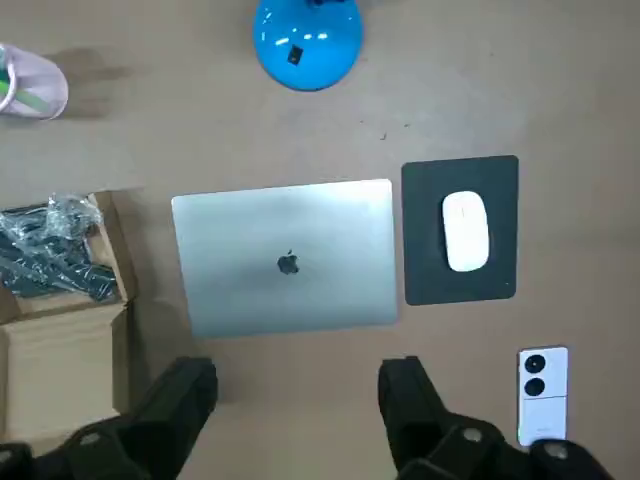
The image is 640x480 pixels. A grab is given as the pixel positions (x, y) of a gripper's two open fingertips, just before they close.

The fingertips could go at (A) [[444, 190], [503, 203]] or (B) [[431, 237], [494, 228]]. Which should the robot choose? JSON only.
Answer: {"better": "B", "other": "slips"}

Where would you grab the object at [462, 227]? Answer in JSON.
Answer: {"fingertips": [[435, 234], [489, 226]]}

